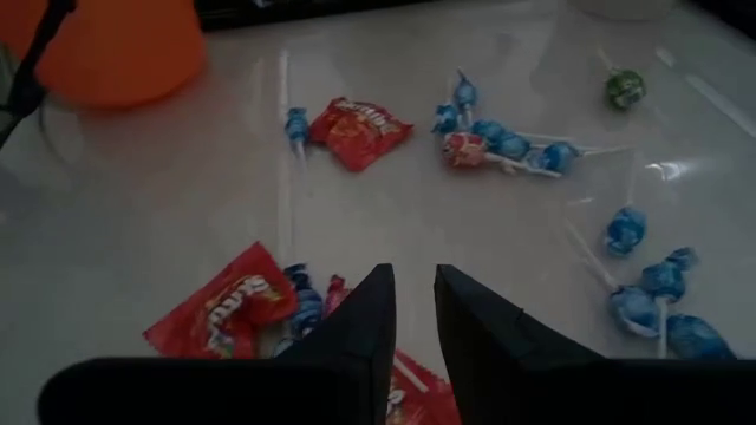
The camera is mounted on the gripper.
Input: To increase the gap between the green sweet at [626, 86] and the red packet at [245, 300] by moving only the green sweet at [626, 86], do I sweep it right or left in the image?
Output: right
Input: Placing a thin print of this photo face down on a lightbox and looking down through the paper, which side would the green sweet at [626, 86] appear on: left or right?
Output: left
